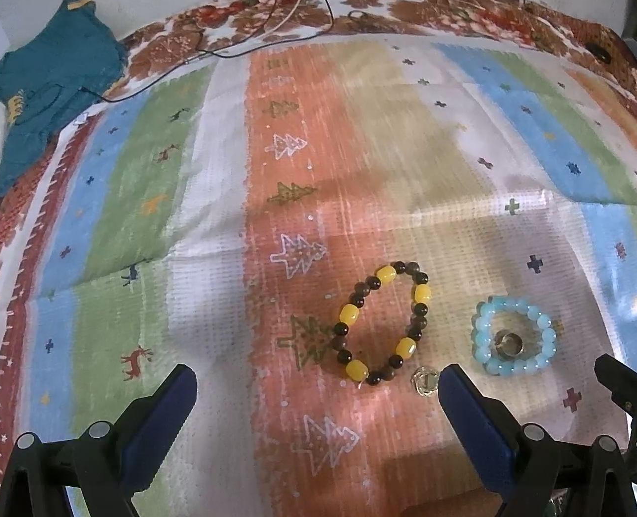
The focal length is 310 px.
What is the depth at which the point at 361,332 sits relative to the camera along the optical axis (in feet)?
0.653

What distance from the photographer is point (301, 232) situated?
23.9 centimetres

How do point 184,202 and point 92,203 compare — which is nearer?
point 184,202

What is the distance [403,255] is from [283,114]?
21.6 cm

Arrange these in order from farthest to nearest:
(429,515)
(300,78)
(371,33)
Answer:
(371,33), (300,78), (429,515)

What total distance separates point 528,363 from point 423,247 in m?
0.120

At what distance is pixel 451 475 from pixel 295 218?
22.3 cm

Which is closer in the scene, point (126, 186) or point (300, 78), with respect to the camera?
point (126, 186)

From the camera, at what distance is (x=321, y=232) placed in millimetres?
238

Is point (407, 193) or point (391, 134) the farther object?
point (391, 134)

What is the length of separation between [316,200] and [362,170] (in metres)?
0.055

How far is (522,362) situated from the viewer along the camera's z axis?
0.172 m

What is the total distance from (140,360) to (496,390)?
0.263 metres

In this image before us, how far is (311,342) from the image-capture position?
0.196 metres

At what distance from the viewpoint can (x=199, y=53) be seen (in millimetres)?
467

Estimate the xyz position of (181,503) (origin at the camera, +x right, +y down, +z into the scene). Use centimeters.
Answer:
(-9.3, 16.1, 13.8)

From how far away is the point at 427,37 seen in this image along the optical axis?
439 millimetres

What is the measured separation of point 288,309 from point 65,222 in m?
0.327

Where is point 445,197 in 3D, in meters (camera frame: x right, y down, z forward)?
(0.109, -0.054, 0.242)

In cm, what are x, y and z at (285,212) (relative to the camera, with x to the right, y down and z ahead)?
(-2.7, -3.8, 24.8)

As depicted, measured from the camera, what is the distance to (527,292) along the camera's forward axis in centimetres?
19.7

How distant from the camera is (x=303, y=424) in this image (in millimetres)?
166

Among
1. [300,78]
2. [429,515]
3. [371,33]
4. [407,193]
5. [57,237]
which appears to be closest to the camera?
[429,515]
